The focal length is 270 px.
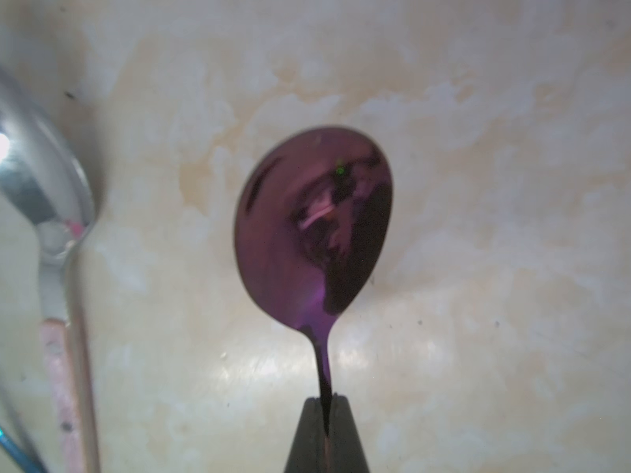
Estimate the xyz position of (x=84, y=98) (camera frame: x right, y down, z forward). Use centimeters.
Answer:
(-8.6, -4.8, 10.5)

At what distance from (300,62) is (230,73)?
0.025 metres

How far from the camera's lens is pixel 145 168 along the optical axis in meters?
0.110

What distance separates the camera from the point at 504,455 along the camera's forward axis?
0.129m

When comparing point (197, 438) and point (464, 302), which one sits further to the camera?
point (197, 438)

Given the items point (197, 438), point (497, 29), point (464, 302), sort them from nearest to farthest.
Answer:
point (497, 29) → point (464, 302) → point (197, 438)

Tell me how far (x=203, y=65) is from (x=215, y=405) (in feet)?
0.472

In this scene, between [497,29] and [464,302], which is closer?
[497,29]

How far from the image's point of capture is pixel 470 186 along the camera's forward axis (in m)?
0.099

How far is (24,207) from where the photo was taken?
0.375ft

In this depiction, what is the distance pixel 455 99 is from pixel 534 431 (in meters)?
0.152

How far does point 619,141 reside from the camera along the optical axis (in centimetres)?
9.0

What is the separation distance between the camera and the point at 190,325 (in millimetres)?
127

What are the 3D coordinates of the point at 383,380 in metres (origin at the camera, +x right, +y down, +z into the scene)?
(0.033, 0.064, 0.124)

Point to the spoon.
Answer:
(312, 221)

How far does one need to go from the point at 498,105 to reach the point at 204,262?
0.128 meters

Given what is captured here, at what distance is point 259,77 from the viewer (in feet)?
0.320

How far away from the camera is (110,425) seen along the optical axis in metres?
0.148
